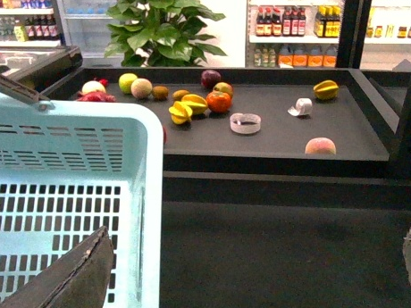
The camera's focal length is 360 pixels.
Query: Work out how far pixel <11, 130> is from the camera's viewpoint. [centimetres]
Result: Roughly 41.6 cm from the viewpoint.
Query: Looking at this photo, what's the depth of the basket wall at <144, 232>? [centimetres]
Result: Close to 37.9 cm.
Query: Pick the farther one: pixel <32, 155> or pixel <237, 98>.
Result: Pixel <237, 98> is the more distant one.
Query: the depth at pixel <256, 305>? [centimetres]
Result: Its depth is about 58.7 cm.
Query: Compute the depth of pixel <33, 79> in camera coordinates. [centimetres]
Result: Estimated at 130.1 cm.
